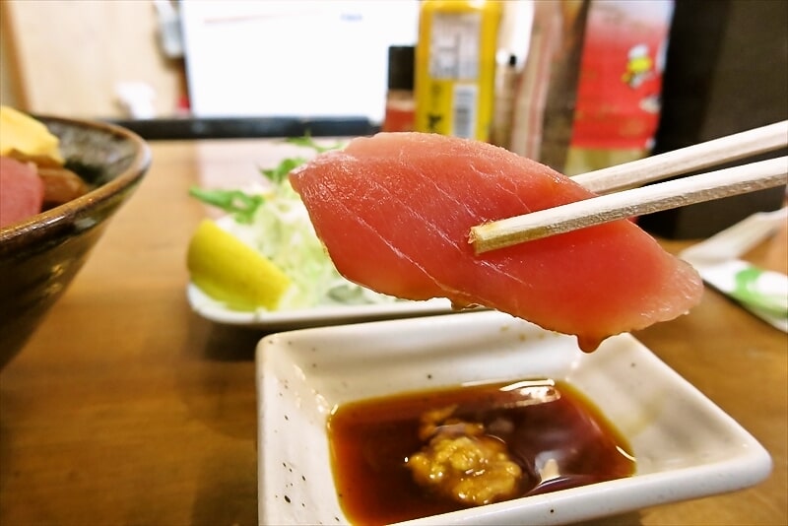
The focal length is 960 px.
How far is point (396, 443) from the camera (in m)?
0.372
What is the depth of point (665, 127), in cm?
56.8
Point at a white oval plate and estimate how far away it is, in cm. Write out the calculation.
Pixel: (308, 314)
Edges: (192, 308), (448, 312)
Apparent span = √((448 − 192)² + (312 − 308)²) = 256 px
True span ≈ 11.4 cm
Depth = focal length × true span / apparent span = 960 × 11.4 / 256 = 42.8 cm
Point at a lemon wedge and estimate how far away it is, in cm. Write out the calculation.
Pixel: (233, 270)
Edges: (190, 240), (279, 301)
Apparent span = √((279 − 190)² + (301 − 240)²) = 108 px
True span ≈ 5.1 cm
Depth = focal length × true span / apparent span = 960 × 5.1 / 108 = 45.3 cm
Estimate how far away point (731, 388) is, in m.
0.407
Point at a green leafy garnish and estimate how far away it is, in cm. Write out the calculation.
Pixel: (230, 202)
Edges: (189, 190), (256, 209)
Apparent span = √((256 − 189)² + (209 − 190)²) = 70 px
True span ≈ 4.0 cm
Depth = focal length × true span / apparent span = 960 × 4.0 / 70 = 54.9 cm
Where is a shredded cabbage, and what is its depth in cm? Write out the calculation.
Pixel: (289, 239)
Edges: (243, 190), (346, 304)
Apparent span = √((346 − 243)² + (304 − 190)²) = 154 px
True span ≈ 8.0 cm
Depth = focal length × true span / apparent span = 960 × 8.0 / 154 = 49.9 cm
